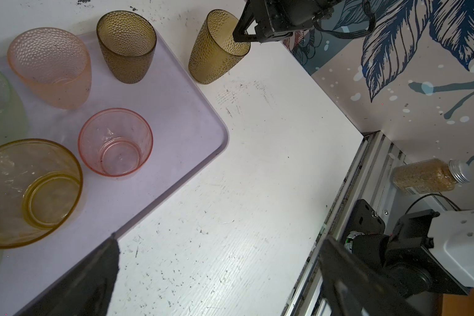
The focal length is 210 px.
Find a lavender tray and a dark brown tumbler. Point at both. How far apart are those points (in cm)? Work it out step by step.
Lavender tray: at (180, 101), depth ≈ 35.9 cm
Dark brown tumbler: at (217, 50), depth ≈ 29.4 cm
Difference across the image ≈ 8.7 cm
Depth difference = 35.9 - 29.4 = 6.5 cm
Distance = sqrt(difference across the image^2 + depth difference^2) = sqrt(8.7^2 + 6.5^2) = 10.9 cm
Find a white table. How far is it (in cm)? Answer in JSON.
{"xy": [244, 172], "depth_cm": 36.0}
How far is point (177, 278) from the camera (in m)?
0.270
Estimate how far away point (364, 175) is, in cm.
46.4
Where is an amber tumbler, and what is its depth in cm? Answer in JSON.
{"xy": [18, 193], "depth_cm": 22.8}
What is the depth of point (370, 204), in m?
0.438
